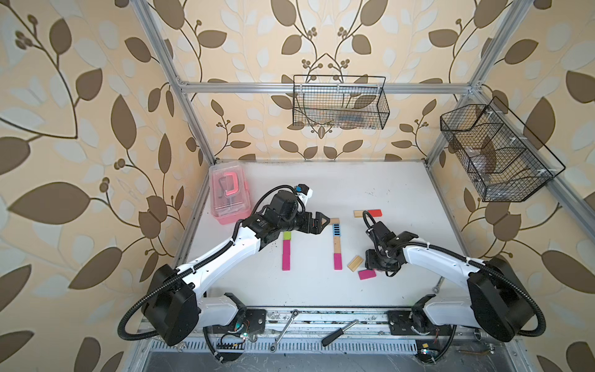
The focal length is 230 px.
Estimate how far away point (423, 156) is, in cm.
124.4
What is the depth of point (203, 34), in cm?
80.5
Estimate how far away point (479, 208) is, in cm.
92.2
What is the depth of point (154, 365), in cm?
69.1
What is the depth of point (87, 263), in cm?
57.1
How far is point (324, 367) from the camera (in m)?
0.685
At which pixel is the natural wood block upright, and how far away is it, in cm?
(337, 239), 93.5 cm
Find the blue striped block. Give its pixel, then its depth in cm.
(337, 229), 95.6 cm
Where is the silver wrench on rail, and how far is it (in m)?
(272, 347), 0.702 m
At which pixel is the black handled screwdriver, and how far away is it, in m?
(333, 336), 0.721 m
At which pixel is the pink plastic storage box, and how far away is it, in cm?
(230, 199), 96.9 cm
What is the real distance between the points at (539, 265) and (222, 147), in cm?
132.7
